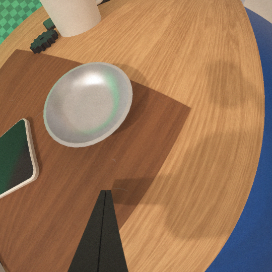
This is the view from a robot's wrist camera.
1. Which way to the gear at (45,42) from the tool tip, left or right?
Should be left.
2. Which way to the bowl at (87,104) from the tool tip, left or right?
Should be left.
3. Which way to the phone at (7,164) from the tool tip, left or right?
Should be left.
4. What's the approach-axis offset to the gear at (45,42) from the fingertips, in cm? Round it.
About 12 centimeters.
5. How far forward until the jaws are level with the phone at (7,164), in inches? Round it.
About 1 inch.
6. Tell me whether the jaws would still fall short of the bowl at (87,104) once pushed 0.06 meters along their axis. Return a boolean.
False
